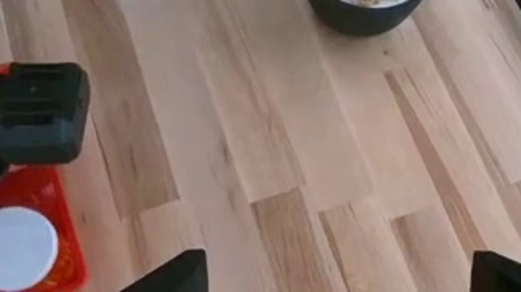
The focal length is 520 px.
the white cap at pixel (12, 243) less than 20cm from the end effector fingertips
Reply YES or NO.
NO
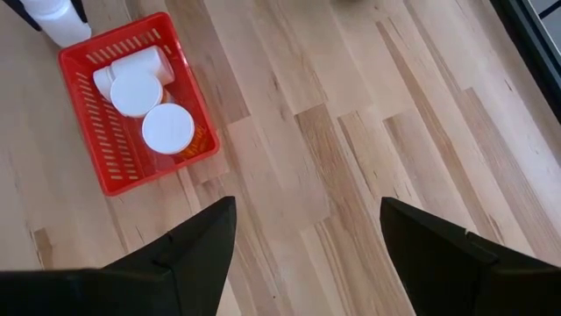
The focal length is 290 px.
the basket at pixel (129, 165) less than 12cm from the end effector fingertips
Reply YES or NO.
NO
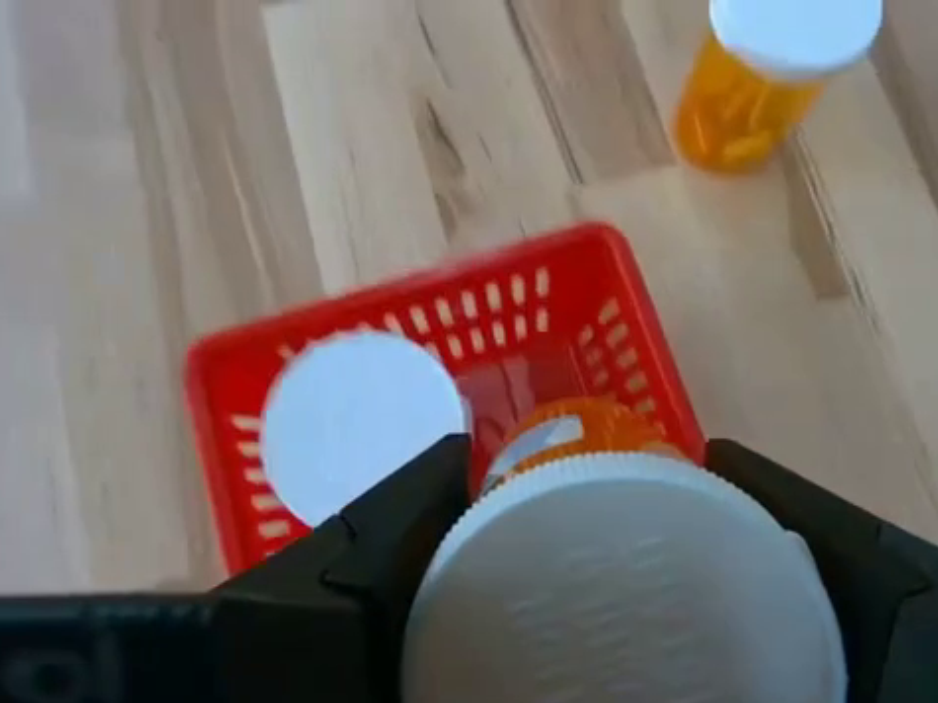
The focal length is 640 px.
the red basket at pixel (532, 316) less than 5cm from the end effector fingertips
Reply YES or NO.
NO
